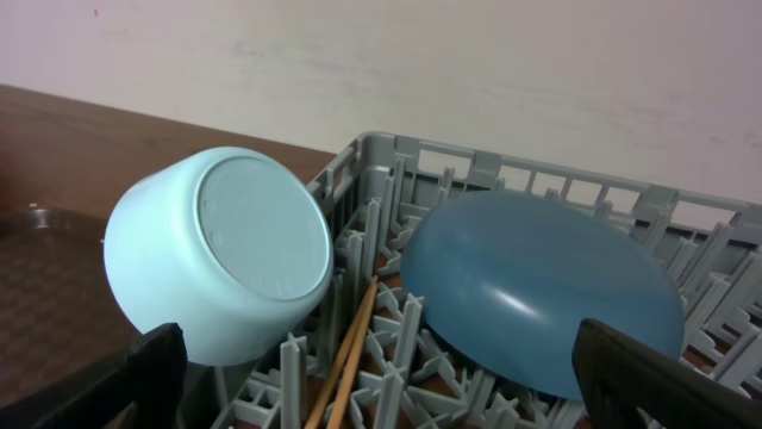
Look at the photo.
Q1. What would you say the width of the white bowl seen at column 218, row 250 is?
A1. Maybe 11.0 centimeters.

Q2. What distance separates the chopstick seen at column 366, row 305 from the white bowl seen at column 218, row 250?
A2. 17.3 centimeters

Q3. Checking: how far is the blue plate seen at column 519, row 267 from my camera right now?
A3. The camera is 23.7 centimeters from the blue plate seen at column 519, row 267.

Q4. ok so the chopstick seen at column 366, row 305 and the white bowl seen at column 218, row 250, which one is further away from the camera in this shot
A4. The chopstick.

